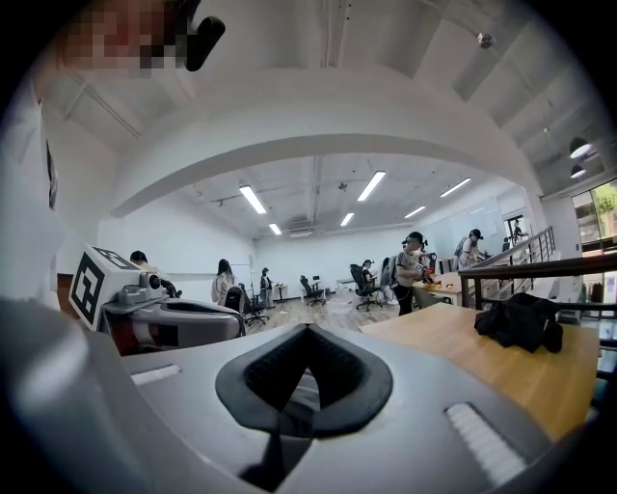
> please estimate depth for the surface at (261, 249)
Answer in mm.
5743 millimetres, roughly.
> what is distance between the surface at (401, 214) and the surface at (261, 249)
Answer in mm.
Best guess: 5986 millimetres.
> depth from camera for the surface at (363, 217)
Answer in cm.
557.8 centimetres, roughly.
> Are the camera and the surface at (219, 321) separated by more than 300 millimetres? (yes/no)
No
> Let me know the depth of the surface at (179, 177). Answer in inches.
I'd estimate 37.7 inches.
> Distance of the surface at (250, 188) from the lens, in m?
I'd estimate 2.462 metres.
